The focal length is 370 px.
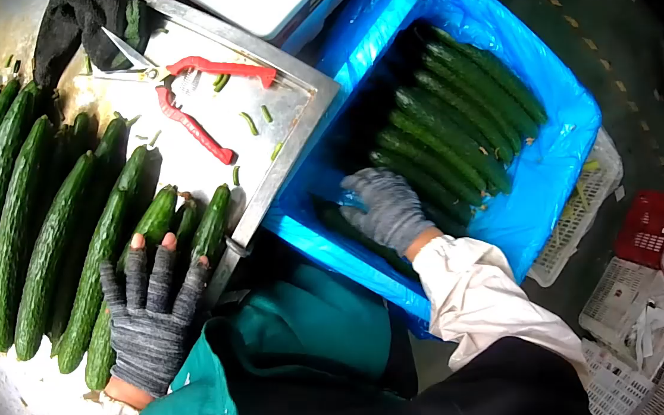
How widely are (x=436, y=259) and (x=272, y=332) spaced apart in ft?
0.65

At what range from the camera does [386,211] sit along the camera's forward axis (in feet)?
1.47

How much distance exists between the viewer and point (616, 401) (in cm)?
103.8

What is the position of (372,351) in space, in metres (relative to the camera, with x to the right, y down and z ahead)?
(0.041, 0.143, 0.344)

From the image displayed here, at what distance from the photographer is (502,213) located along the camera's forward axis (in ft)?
1.91

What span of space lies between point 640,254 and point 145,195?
6.628ft

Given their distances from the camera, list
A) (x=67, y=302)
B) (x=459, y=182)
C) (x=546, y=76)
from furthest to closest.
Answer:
(x=459, y=182) > (x=546, y=76) > (x=67, y=302)

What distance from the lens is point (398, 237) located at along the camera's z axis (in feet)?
1.45

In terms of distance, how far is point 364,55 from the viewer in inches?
16.20

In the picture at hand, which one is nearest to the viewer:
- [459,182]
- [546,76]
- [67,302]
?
[67,302]

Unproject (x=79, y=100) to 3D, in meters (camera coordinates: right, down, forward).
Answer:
(-0.302, -0.139, 0.354)

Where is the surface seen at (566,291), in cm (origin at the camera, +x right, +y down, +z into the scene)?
(112.7, 37.2, 145.2)

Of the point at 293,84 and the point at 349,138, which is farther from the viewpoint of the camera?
the point at 349,138

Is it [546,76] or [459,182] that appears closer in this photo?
[546,76]

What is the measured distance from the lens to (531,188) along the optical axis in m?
0.54

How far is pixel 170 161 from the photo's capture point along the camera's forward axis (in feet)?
1.25

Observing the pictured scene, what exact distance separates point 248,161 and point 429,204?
0.32 m

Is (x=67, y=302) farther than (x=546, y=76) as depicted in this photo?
No

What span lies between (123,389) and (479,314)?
1.210 ft

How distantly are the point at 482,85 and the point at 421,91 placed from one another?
0.339 feet

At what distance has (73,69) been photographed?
1.141 feet

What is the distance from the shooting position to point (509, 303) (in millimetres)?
332

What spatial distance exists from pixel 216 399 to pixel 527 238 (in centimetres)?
46.9
